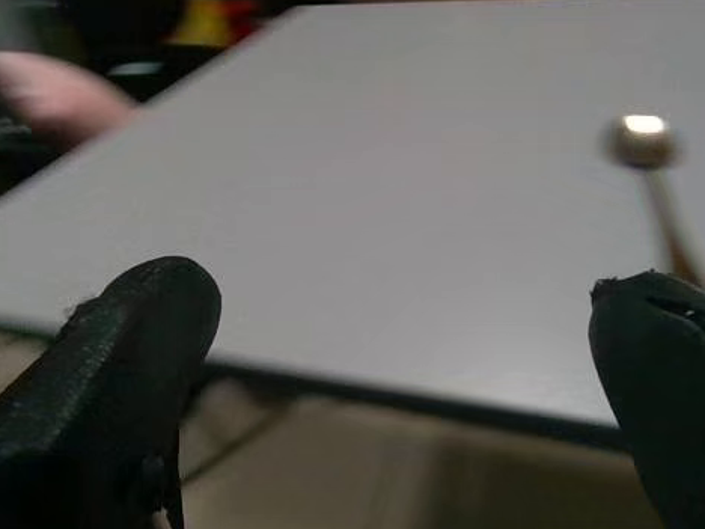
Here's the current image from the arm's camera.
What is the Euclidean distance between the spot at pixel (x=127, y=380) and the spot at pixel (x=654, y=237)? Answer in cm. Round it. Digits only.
33

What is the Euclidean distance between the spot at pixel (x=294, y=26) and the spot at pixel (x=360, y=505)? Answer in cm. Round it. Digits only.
69

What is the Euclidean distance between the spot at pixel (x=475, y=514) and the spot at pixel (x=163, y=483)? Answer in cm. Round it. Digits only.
90

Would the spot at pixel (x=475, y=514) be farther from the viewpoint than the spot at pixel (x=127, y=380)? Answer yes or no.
Yes.

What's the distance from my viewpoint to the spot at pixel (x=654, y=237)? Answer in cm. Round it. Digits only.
34

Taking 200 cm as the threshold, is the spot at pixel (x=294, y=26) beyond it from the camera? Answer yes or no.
No.

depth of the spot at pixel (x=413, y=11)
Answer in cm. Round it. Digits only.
84

